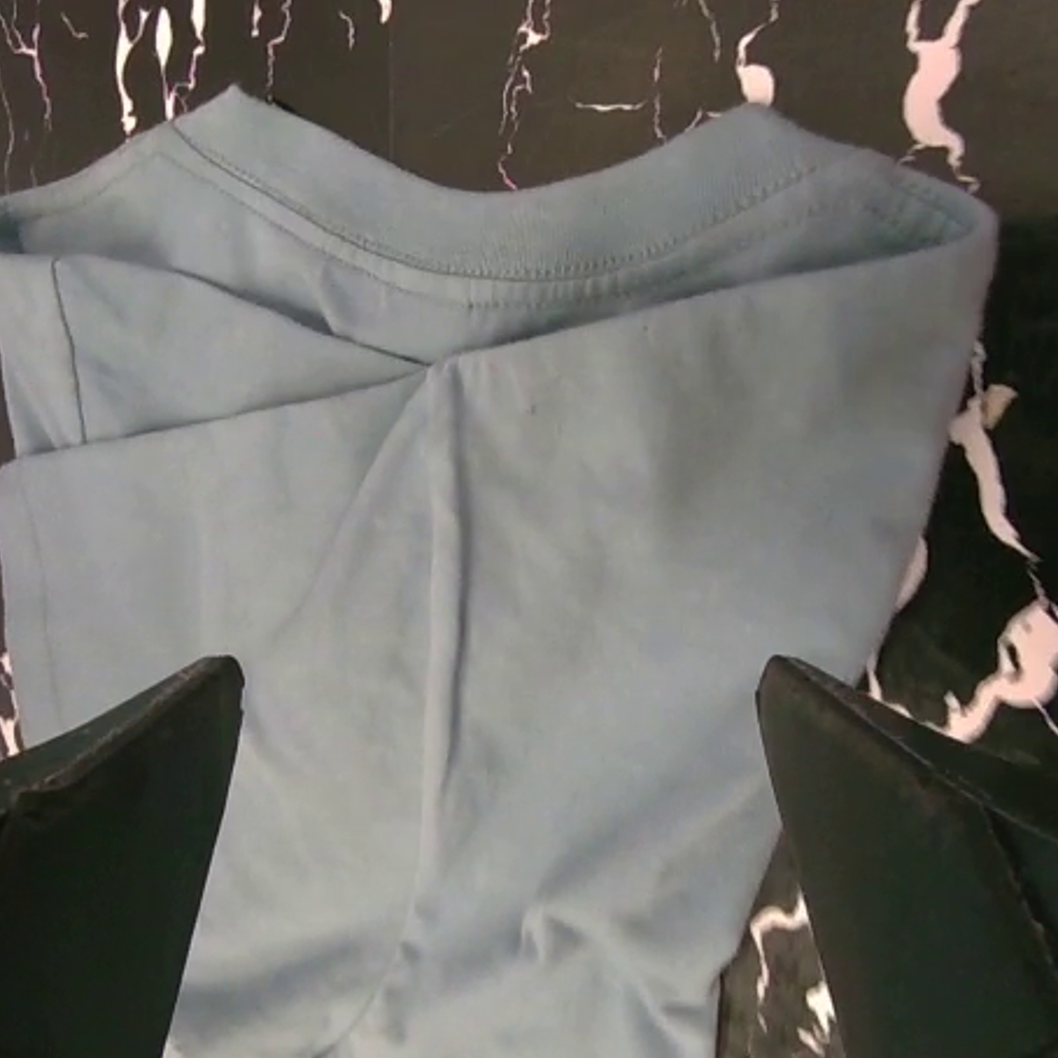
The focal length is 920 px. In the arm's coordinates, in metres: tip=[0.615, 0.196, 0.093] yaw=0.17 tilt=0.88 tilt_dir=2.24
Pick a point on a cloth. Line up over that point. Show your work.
Cloth: at (506, 469)
Where the gripper would land: (658, 608)
Gap right in the image ≈ -0.038 m
Gap up in the image ≈ 0.032 m
Image right, in the arm's axes = (cos(yaw), sin(yaw)) = (cos(0.17), sin(0.17)) = (0.986, 0.169)
Image up, in the arm's axes = (-sin(yaw), cos(yaw)) = (-0.169, 0.986)
Move = gap right * image right + gap up * image up = -0.038 * (0.986, 0.169) + 0.032 * (-0.169, 0.986) = (-0.043, 0.025) m
New position = tip + move = (0.615, 0.196) + (-0.043, 0.025) = (0.572, 0.221) m
Length of the move = sqrt((-0.043)^2 + 0.025^2) = 0.050 m
Lined up before moving (within 0.02 m)? 0.050 >= 0.02, so no
